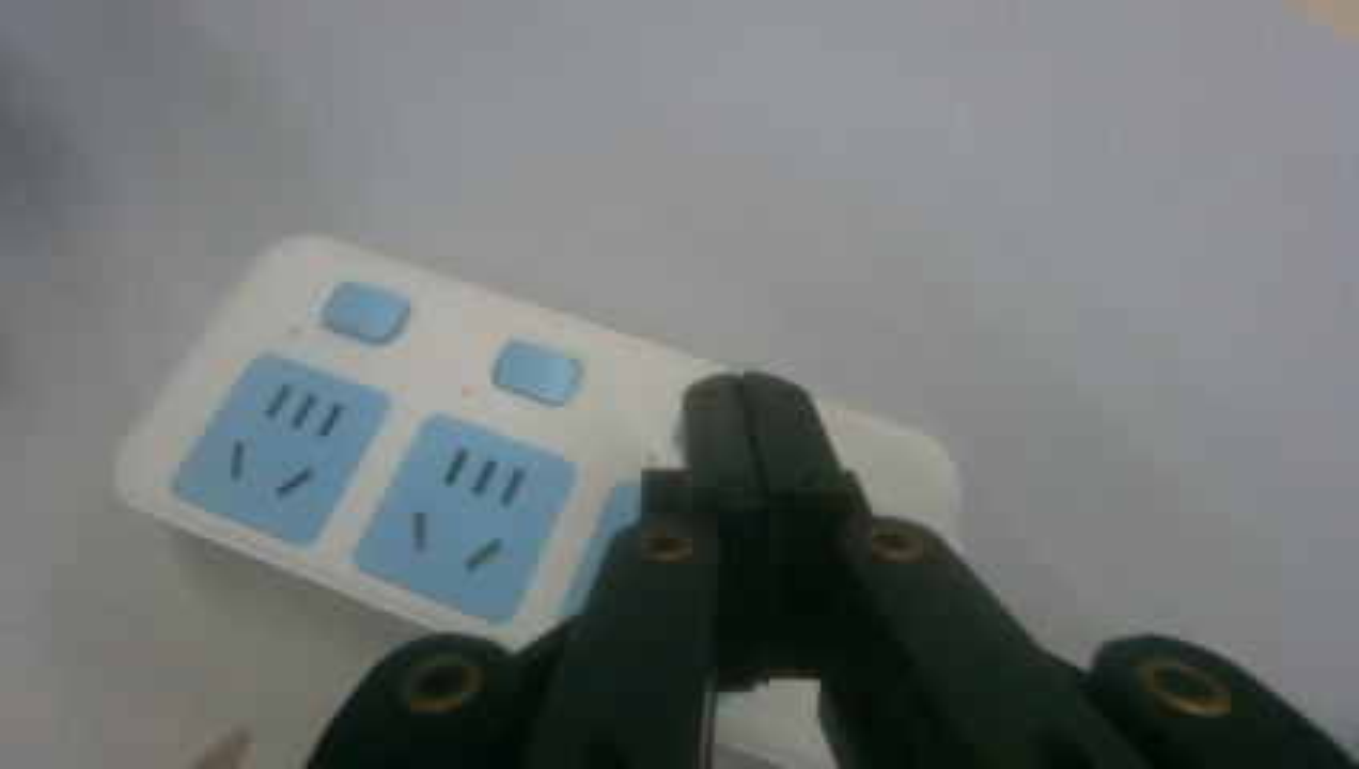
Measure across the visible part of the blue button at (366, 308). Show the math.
True size ≈ 1.3 cm
Opposite edges: (357, 339), (374, 287)
Size in the image = √((374 - 357)² + (339 - 287)²) = 55 px
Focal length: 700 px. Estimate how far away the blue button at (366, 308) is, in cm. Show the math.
Distance from the camera = focal length × true size / size in the image = 700 × 1.3 / 55 = 16.5 cm
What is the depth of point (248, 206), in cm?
20.3
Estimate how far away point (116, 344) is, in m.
0.18
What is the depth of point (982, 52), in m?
0.23
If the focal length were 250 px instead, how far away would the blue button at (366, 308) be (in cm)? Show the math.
Distance from the camera = focal length × true size / size in the image = 250 × 1.3 / 55 = 5.9 cm
